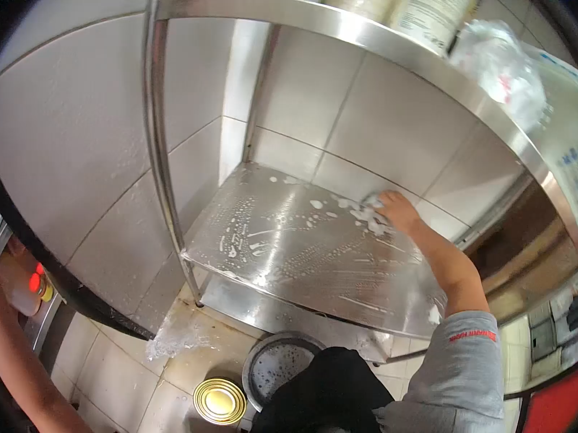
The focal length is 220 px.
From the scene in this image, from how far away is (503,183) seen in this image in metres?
0.387

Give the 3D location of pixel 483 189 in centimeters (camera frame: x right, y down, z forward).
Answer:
(53.4, -8.0, 43.5)

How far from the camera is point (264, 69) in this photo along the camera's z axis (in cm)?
40.3

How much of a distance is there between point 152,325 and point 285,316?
0.451m

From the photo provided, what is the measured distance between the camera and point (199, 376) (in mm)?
544

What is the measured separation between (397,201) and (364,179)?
0.106 metres

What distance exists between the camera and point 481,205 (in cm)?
46.6

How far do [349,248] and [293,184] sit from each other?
0.757 feet

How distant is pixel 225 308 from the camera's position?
672 millimetres

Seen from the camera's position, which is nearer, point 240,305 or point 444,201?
point 444,201

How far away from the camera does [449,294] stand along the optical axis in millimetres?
285

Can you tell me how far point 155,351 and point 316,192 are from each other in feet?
2.451

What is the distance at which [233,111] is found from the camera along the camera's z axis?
51.3 centimetres

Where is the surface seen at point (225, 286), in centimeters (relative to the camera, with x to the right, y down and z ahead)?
(-21.3, 23.4, 69.9)

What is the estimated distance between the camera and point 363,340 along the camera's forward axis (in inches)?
27.07

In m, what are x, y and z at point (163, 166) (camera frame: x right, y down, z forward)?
(-0.153, -0.061, 0.234)

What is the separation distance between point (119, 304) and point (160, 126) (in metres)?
0.431

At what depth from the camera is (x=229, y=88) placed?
1.585ft

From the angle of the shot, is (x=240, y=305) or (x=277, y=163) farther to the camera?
(x=240, y=305)

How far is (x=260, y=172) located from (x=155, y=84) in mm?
442
